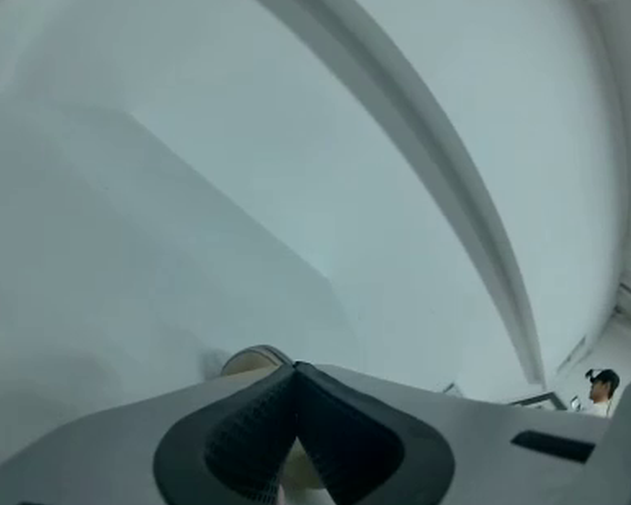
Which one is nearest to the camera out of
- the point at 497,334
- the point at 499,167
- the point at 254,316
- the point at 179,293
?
the point at 179,293

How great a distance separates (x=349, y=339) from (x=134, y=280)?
60.2 centimetres

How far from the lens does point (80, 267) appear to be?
20.2 cm

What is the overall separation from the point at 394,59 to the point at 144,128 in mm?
859

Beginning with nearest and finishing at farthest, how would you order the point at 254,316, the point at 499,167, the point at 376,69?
the point at 254,316, the point at 376,69, the point at 499,167

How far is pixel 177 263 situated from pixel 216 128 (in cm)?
57.7

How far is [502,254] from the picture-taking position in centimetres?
119.5

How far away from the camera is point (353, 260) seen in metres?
1.055

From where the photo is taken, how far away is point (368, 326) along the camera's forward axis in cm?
125.0

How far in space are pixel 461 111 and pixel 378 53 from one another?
1.150ft

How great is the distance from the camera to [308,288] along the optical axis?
792 mm

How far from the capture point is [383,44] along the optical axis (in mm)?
637

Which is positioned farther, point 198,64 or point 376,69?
point 376,69

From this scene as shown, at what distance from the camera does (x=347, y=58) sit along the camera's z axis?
28.14 inches

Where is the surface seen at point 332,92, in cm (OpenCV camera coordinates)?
(6.8, -54.7, 75.7)

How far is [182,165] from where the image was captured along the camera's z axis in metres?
0.709

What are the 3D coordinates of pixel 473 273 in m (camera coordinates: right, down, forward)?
(0.872, 0.121, 1.269)

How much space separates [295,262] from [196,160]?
498mm

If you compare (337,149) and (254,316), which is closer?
(254,316)

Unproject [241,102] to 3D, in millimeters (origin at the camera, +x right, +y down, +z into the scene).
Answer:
(-236, -495, 707)

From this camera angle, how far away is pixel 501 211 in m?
0.956

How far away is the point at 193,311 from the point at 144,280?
0.080 meters
